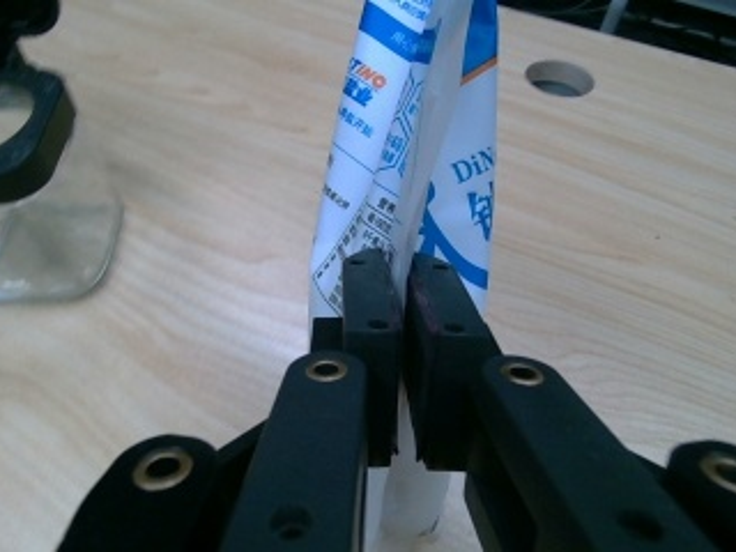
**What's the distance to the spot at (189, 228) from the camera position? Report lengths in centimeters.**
It's about 26.9 cm away.

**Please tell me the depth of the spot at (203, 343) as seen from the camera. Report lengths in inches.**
Estimated at 8.9 in.

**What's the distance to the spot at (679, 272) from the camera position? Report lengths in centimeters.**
The depth is 26.3 cm.

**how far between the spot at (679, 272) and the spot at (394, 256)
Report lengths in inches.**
About 8.6 in.

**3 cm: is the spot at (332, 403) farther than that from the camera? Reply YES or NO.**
YES.

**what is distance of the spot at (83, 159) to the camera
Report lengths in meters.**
It's 0.300 m away.

